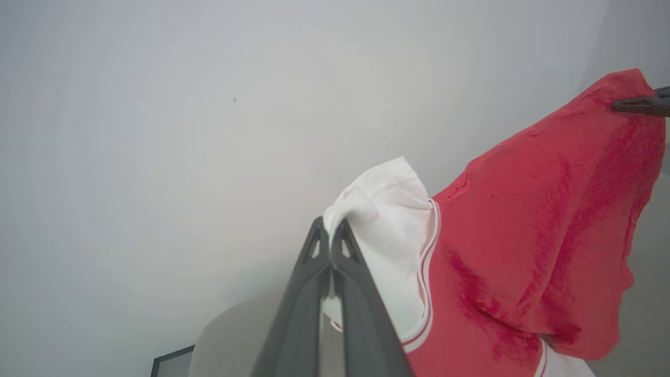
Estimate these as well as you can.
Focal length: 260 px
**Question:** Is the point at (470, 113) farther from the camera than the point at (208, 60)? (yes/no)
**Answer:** yes

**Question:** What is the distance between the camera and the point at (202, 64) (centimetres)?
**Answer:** 35.0 cm

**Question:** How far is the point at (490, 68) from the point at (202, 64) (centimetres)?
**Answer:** 48.0 cm

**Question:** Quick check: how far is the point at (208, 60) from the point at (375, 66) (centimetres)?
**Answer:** 24.6 cm

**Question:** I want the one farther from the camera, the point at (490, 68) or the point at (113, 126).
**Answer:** the point at (490, 68)

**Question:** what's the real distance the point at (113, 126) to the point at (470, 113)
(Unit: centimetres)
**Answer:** 61.0 cm

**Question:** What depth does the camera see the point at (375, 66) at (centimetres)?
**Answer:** 40.9 cm

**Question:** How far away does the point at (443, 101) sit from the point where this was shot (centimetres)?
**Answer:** 47.5 cm

